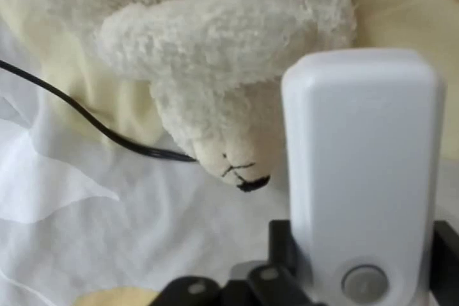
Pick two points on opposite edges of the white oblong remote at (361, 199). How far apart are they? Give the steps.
Actual size ≈ 4.2 cm
Opposite edges: (289, 196), (434, 204)
Size in pixels = sqrt((434 - 289)^2 + (204 - 196)^2) = 145 px
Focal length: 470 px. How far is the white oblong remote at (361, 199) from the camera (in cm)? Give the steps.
Depth = focal length * actual size / size in pixels = 470 * 4.2 / 145 = 13.6 cm
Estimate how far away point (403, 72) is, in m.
0.12
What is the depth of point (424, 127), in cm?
12.6
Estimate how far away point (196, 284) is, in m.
0.12
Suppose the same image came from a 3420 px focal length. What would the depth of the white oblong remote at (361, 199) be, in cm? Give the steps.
Depth = focal length * actual size / size in pixels = 3420 * 4.2 / 145 = 99.1 cm
